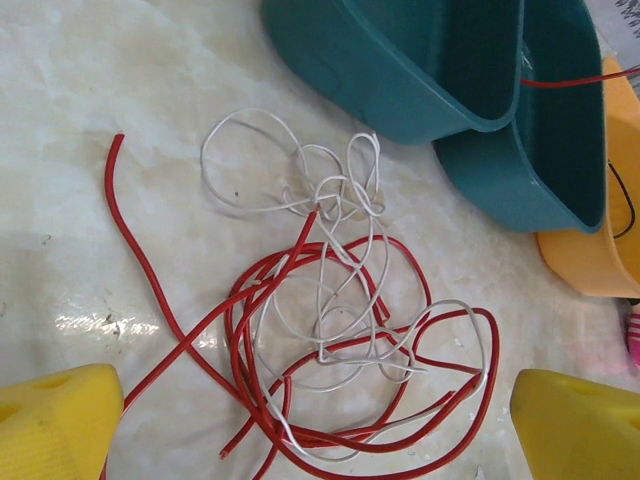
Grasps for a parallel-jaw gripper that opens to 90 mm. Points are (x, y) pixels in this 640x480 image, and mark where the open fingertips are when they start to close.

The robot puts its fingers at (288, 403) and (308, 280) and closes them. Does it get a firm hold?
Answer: No

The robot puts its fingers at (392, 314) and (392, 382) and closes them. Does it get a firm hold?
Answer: Yes

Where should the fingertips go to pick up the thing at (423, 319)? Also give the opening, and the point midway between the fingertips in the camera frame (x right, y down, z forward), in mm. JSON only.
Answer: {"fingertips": [[388, 298], [422, 386]], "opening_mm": 62, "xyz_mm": [57, 62, 244]}

